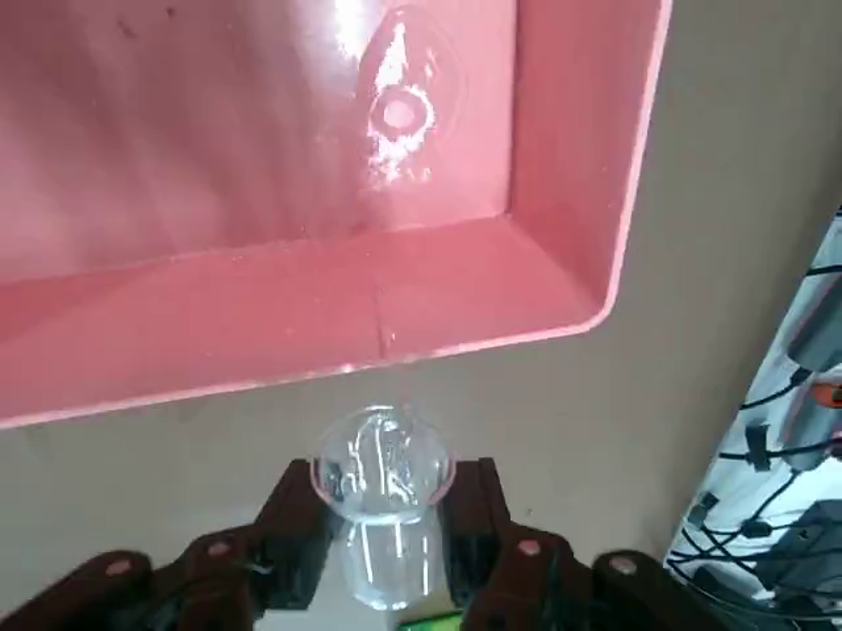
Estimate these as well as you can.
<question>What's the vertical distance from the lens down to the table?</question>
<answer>~10.4 inches</answer>
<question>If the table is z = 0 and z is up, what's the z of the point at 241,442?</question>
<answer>~0.0 inches</answer>
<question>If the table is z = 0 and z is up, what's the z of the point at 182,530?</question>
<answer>~0.0 inches</answer>
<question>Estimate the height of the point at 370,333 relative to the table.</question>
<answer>~3.5 inches</answer>
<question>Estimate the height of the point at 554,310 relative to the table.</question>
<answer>~3.7 inches</answer>
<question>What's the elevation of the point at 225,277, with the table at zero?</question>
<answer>~1.1 inches</answer>
